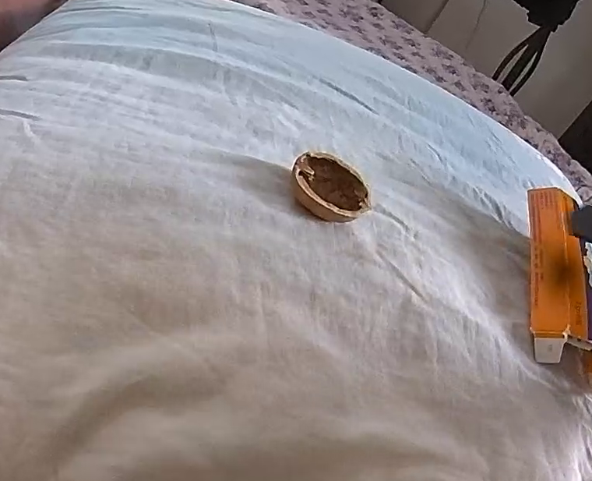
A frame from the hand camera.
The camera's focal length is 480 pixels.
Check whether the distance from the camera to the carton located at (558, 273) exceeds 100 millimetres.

yes

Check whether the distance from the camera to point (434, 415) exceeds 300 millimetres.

no

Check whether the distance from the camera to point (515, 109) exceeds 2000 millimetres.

no

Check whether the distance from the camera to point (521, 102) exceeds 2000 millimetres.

no

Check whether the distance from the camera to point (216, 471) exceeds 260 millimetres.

no

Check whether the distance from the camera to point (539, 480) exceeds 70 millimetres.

yes

